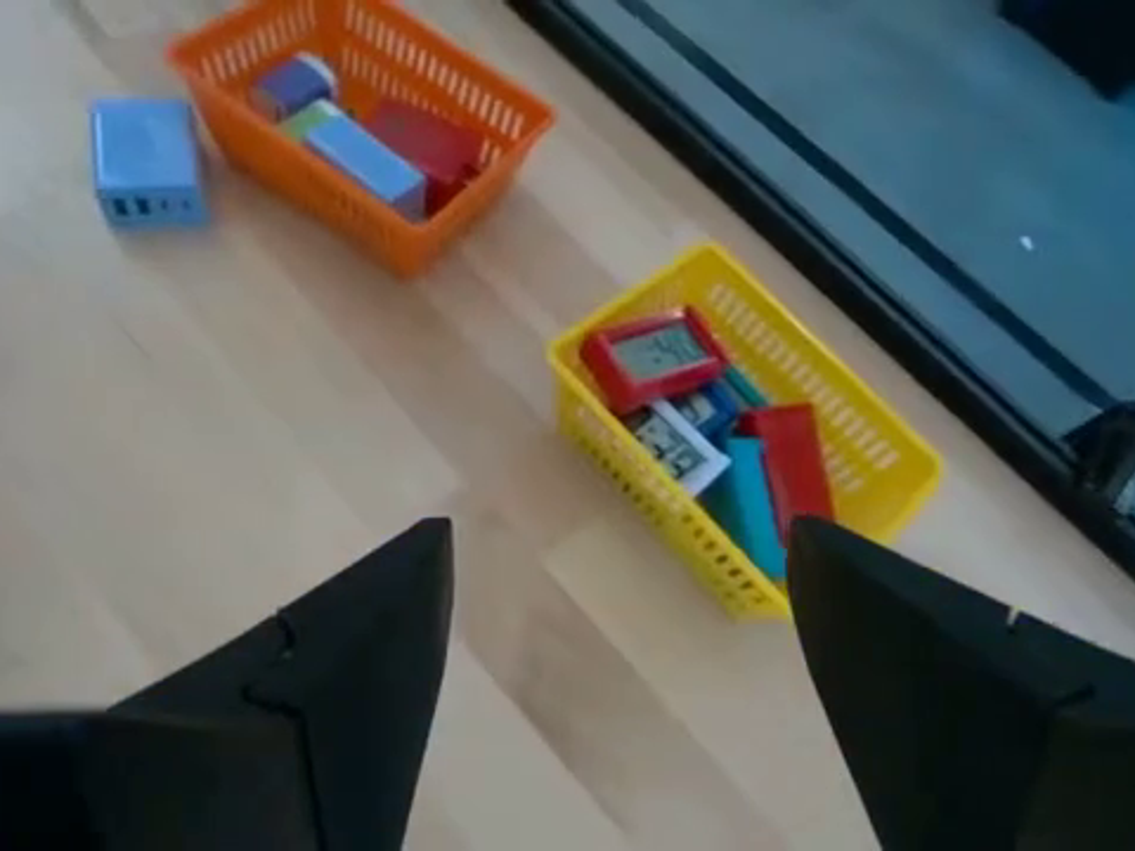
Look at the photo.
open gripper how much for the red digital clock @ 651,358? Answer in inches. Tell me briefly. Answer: In reality, the red digital clock @ 651,358 is 1.4 in wide.
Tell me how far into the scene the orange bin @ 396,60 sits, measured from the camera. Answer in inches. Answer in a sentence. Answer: The range from the camera to the orange bin @ 396,60 is 16.3 in.
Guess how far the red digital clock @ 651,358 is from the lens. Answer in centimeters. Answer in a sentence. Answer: In this image, the depth of the red digital clock @ 651,358 is roughly 33.5 cm.
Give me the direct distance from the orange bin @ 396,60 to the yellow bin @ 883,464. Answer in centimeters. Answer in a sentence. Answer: The direct distance between the orange bin @ 396,60 and the yellow bin @ 883,464 works out to 32.7 cm.
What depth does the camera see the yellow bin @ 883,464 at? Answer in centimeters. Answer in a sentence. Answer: The distance between the lens and the yellow bin @ 883,464 is 35.4 cm.
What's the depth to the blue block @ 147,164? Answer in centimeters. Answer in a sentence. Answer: Along the camera's viewing axis, the blue block @ 147,164 is 35.2 cm out.
